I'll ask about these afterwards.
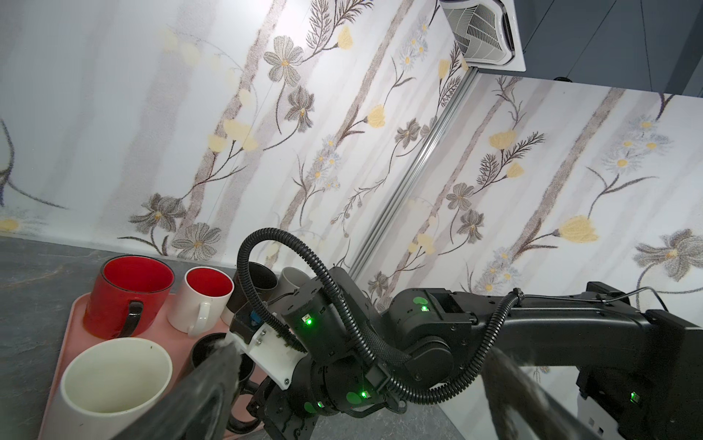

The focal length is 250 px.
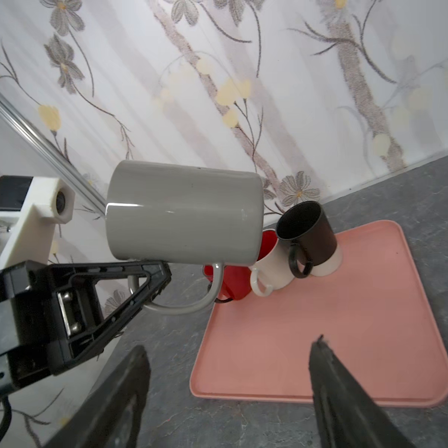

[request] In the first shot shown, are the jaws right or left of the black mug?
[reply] Right
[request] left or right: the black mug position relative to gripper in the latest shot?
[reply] Right
